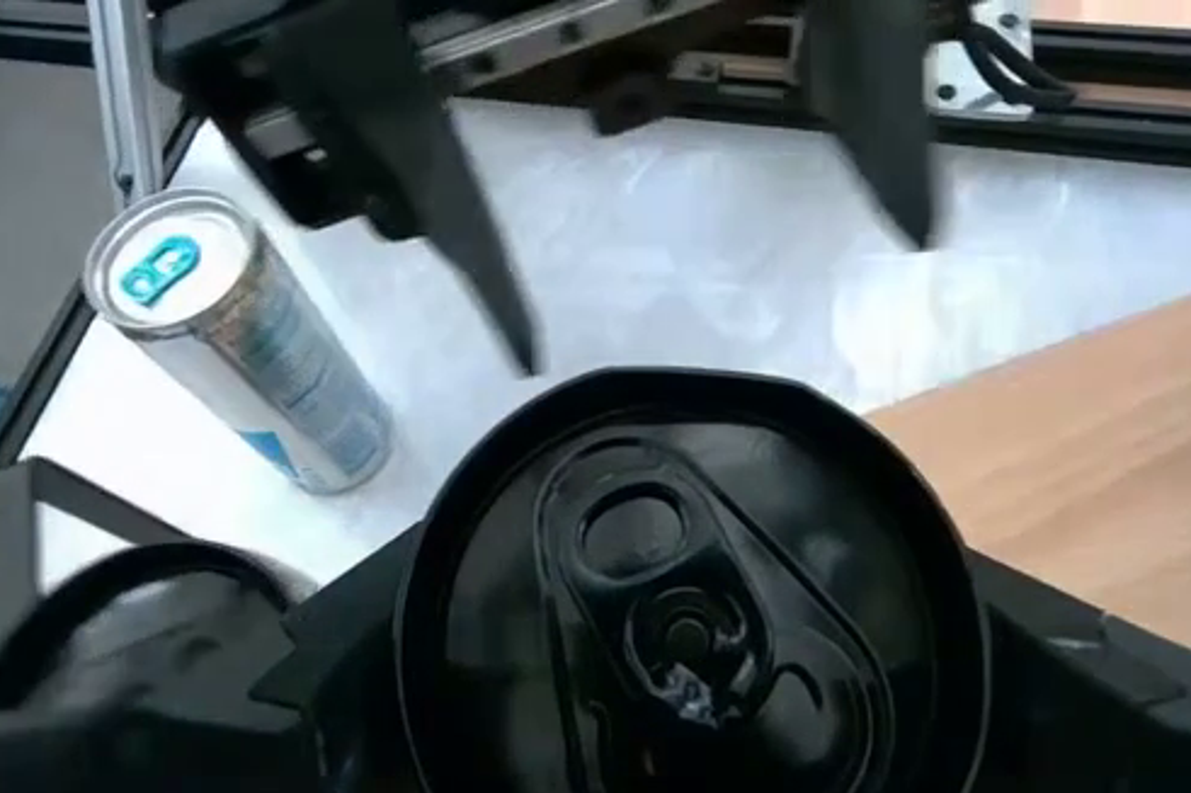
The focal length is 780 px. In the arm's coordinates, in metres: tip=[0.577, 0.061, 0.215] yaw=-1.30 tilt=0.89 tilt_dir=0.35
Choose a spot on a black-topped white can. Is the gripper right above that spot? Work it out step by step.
Black-topped white can: at (675, 617)
Spot straight below the gripper: (654, 569)
Offset right in the image: about 0.001 m
Offset up in the image: about -0.015 m
Image right, in the arm's axes = (cos(yaw), sin(yaw)) = (cos(-1.30), sin(-1.30)) = (0.267, -0.964)
Image up, in the arm's axes = (-sin(yaw), cos(yaw)) = (0.964, 0.267)
Move = offset right * image right + offset up * image up = 0.001 * (0.267, -0.964) + (-0.015) * (0.964, 0.267) = (-0.014, -0.005) m
New position = tip + move = (0.577, 0.061) + (-0.014, -0.005) = (0.563, 0.056) m
Distance to move = sqrt((-0.014)^2 + (-0.005)^2) = 0.015 m
Lined up (within 0.02 m)? 0.015 < 0.02, so yes
